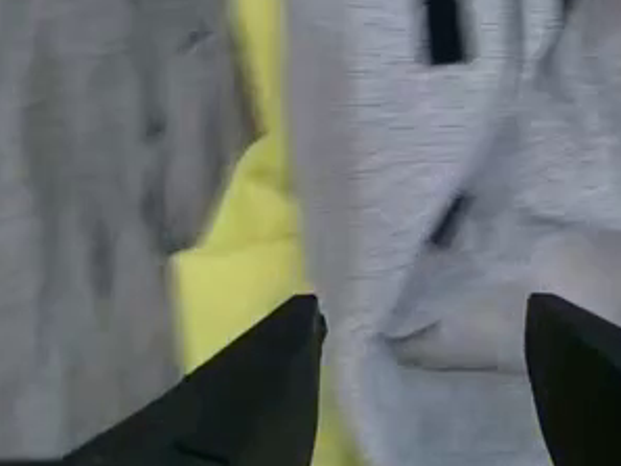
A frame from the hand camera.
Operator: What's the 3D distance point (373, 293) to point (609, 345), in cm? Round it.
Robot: 7
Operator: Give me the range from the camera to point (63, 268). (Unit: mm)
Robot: 225
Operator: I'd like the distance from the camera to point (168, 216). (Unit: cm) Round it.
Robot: 22
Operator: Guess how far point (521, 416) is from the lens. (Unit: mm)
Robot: 171
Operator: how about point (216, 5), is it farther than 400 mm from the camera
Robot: no
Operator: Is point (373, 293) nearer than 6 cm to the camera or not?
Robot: no
